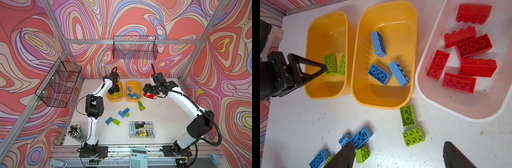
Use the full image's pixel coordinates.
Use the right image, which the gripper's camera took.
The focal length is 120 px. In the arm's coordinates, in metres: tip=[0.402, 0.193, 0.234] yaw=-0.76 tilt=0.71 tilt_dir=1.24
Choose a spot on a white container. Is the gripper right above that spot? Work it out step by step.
White container: at (496, 85)
Spot straight below the gripper: (425, 116)
Error right in the image ≈ 0.151 m
Error up in the image ≈ 0.065 m
Image right, in the arm's axes = (cos(yaw), sin(yaw)) = (cos(-0.76), sin(-0.76)) = (0.725, -0.689)
Image up, in the arm's axes = (-sin(yaw), cos(yaw)) = (0.689, 0.725)
Move = error right × image right + error up × image up = 0.151 × (0.725, -0.689) + 0.065 × (0.689, 0.725) = (0.154, -0.057) m
Target = tip + move = (0.402, 0.193) + (0.154, -0.057) = (0.556, 0.136) m
Length of the move = √(0.154² + (-0.057)²) = 0.164 m
Lined up (within 0.02 m)? 0.164 ≥ 0.02, so no
